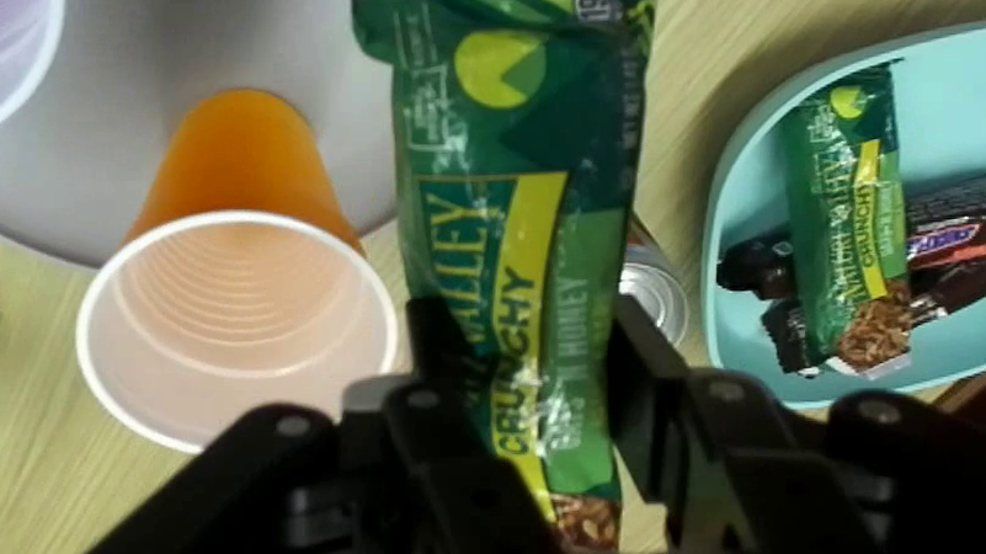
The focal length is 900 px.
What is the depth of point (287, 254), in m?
0.348
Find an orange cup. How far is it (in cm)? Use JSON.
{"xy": [239, 310], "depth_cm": 33.0}
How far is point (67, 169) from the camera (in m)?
0.354
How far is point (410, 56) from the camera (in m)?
0.137
